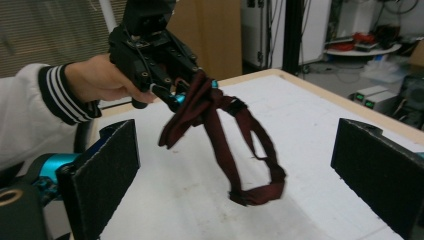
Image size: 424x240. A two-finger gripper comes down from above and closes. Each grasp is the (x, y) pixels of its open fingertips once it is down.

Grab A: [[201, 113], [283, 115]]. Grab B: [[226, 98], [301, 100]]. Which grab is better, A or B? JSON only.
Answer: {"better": "A", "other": "misses"}

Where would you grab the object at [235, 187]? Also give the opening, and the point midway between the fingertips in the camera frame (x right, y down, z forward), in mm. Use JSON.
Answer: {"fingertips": [[214, 115], [242, 166]], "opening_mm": 81, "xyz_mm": [12, 15, 192]}

